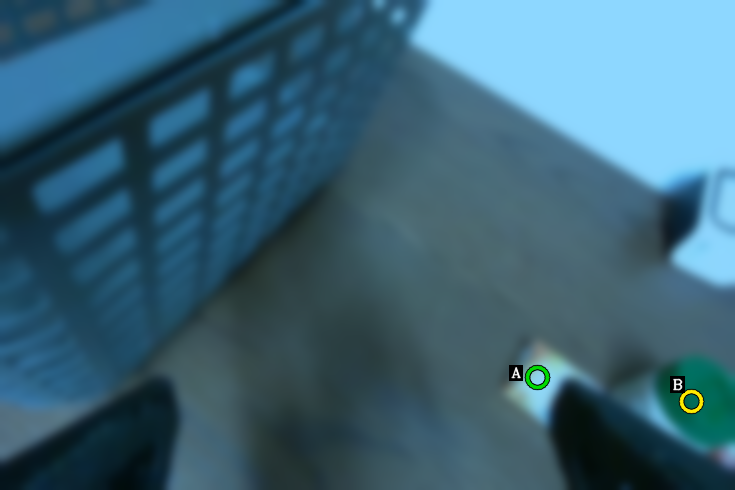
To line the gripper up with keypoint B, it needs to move 24.7 cm right.
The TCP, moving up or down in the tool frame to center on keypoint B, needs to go 17.7 cm down.
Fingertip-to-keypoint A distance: 31.3 cm.
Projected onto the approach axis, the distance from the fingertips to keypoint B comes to 17.2 cm.
